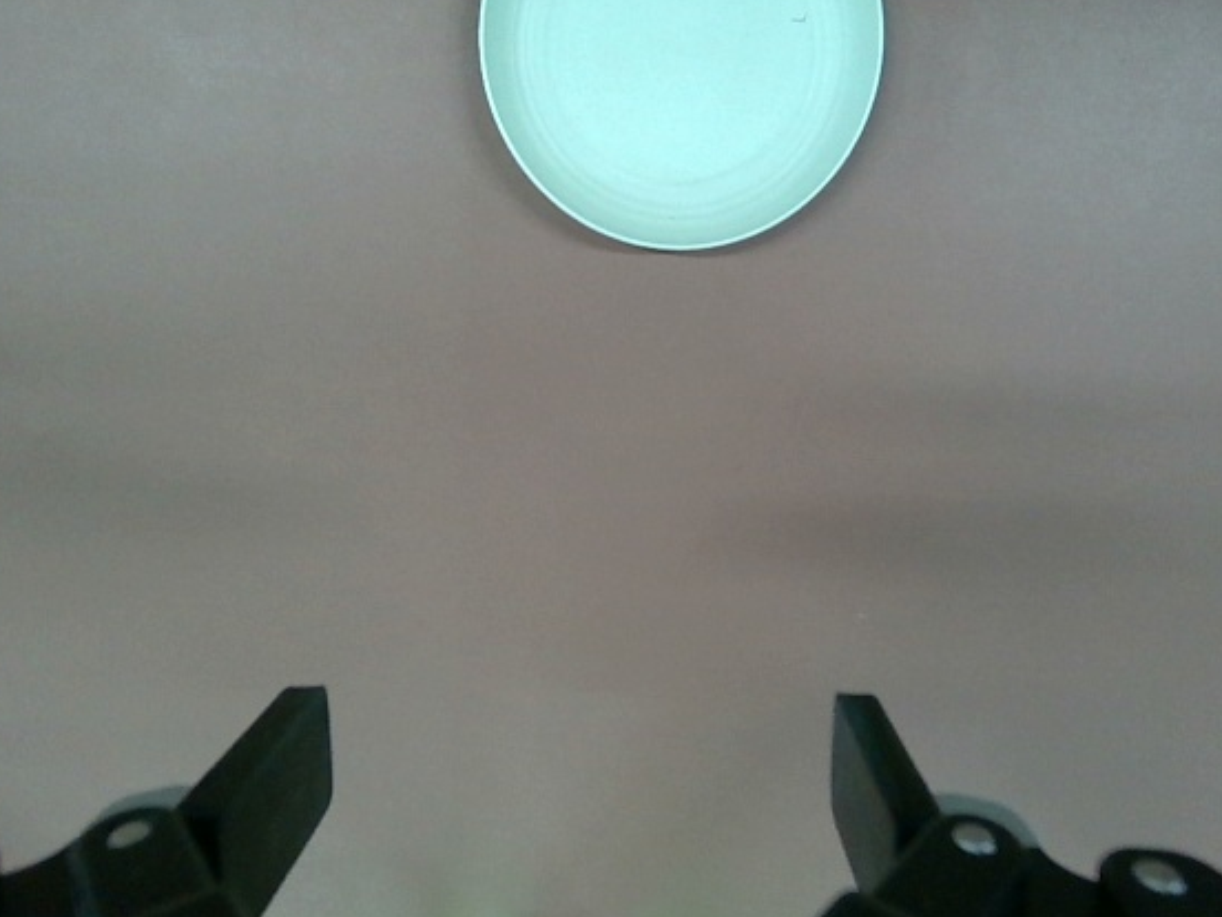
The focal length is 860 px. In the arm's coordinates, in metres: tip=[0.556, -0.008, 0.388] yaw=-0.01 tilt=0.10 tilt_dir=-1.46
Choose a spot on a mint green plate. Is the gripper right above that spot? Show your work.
Mint green plate: at (680, 29)
Where the gripper would land: (614, 364)
Gap right in the picture ~ 0.041 m
Gap up in the picture ~ 0.197 m
Picture right, in the arm's axes = (cos(yaw), sin(yaw)) = (cos(-0.01), sin(-0.01)) = (1.000, -0.010)
Picture up, in the arm's axes = (-sin(yaw), cos(yaw)) = (0.010, 1.000)
Move = gap right * picture right + gap up * picture up = 0.041 * (1.000, -0.010) + 0.197 * (0.010, 1.000) = (0.043, 0.197) m
Target = tip + move = (0.556, -0.008) + (0.043, 0.197) = (0.599, 0.189) m
Distance to move = sqrt(0.043**2 + 0.197**2) = 0.202 m
Lined up (within 0.02 m)? 0.202 >= 0.02, so no
